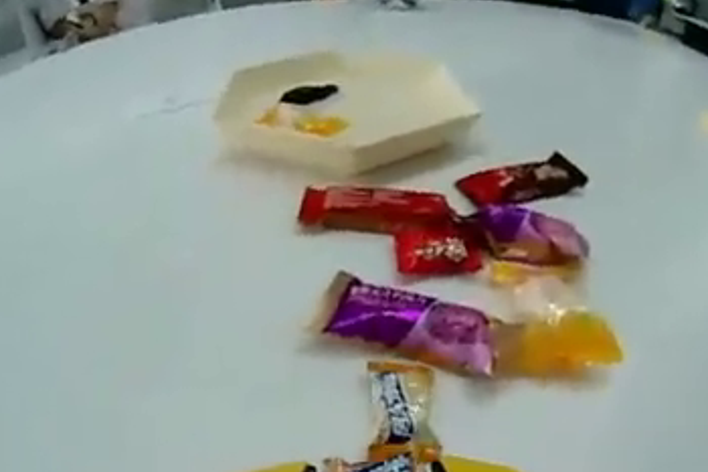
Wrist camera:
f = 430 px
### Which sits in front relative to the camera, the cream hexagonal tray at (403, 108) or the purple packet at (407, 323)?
The purple packet.

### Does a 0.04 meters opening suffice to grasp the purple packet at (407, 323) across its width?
Yes.

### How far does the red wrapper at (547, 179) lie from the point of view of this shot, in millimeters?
About 268 millimeters.

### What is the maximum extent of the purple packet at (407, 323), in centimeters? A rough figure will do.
About 8 centimeters.

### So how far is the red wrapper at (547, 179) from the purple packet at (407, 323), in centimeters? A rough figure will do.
About 17 centimeters.

